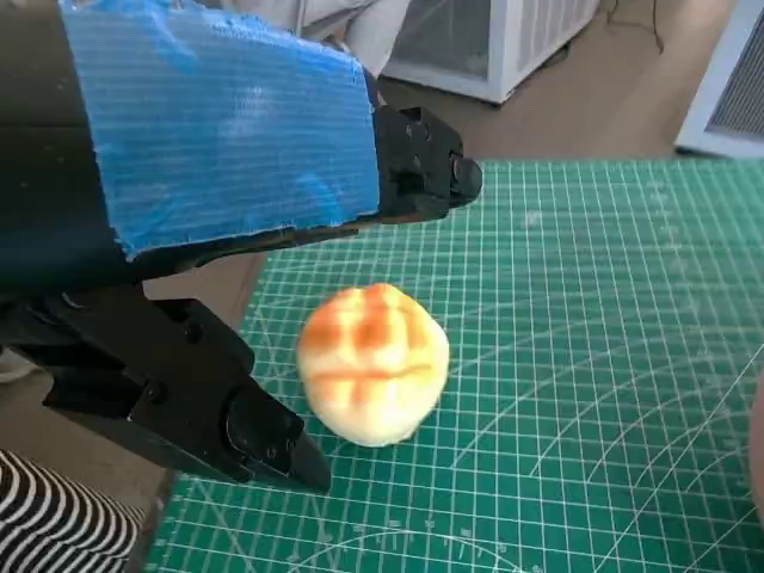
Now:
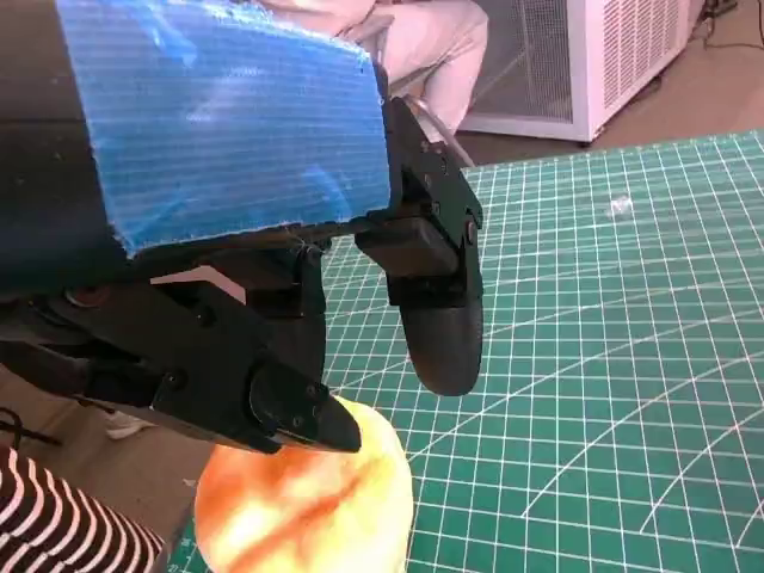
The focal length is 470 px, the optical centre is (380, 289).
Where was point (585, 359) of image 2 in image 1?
[499, 348]
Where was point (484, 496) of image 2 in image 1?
[423, 453]
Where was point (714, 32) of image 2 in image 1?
[617, 8]
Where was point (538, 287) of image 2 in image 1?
[466, 284]
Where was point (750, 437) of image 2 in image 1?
[604, 410]
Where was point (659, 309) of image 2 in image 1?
[554, 310]
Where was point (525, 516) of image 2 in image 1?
[453, 467]
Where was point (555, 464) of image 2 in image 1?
[475, 430]
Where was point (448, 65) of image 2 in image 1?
[374, 8]
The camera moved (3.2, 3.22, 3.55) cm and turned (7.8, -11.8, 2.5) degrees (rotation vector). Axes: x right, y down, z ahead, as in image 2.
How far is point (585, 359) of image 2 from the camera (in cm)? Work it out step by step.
In image 1: (499, 348)
Lens distortion: small
Corrected for the turn = (499, 348) rotated by (-7.8, 11.8, -2.5) degrees = (619, 414)
Parallax in y = 414 - 359 = 55 px
Pixels from centre = 414 - 289 = 125 px
Depth = (focal length * move down - pixels from centre * move ahead) / parallax = (470 * 3.22 - 125 * 3.55) / 55 = (1513.4 - 443.75) / 55 = 1069.65 / 55 = 19.4 cm
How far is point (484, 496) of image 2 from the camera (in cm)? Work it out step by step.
In image 1: (423, 453)
Lens distortion: small
Corrected for the turn = (423, 453) rotated by (-7.8, 11.8, -2.5) degrees = (540, 534)
Parallax in x = 540 - 484 = 56 px
Pixels from centre = 540 - 380 = 160 px
Depth = (focal length * move right - pixels from centre * move ahead) / parallax = (470 * 3.2 - 160 * 3.55) / 56 = (1504 - 568) / 56 = 936 / 56 = 16.7 cm
